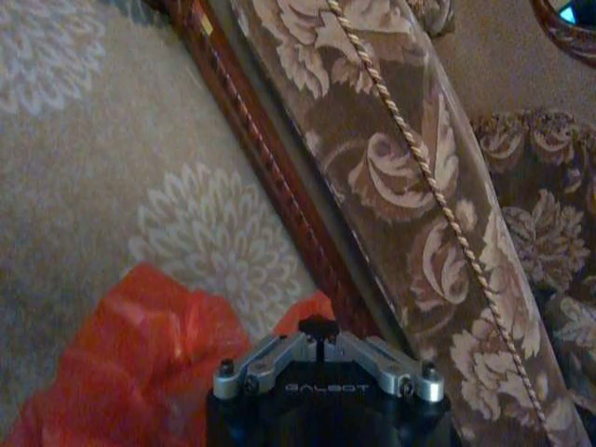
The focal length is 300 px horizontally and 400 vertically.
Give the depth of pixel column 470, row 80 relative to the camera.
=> 110.3 cm
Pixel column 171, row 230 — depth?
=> 61.2 cm
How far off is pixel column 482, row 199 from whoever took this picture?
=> 55.6 cm
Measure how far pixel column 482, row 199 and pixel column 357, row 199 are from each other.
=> 23.3 cm
